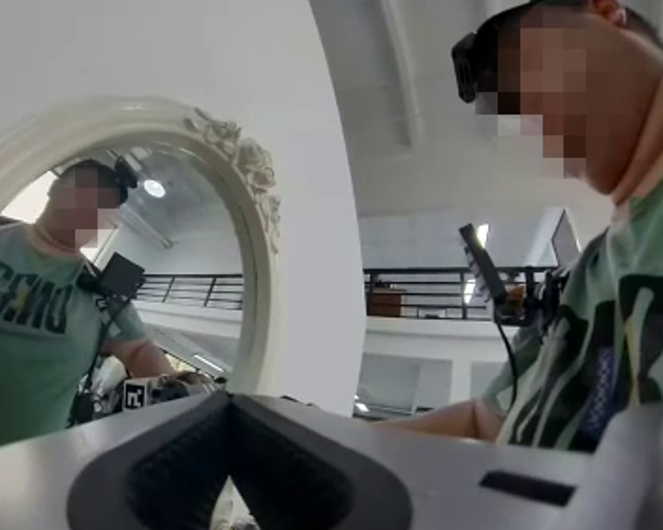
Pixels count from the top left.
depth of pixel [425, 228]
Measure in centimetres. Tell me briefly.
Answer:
Around 608.9 cm.
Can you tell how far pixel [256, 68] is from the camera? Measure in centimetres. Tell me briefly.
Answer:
Approximately 56.9 cm.
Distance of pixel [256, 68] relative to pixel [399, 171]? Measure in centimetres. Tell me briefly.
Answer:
That's roughly 530.3 cm.
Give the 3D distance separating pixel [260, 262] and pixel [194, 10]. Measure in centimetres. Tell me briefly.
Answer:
roughly 48.6 cm
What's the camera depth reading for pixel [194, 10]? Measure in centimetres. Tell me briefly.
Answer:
Roughly 35.3 cm from the viewpoint.
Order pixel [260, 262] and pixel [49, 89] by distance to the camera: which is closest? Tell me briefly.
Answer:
Pixel [49, 89] is closest.
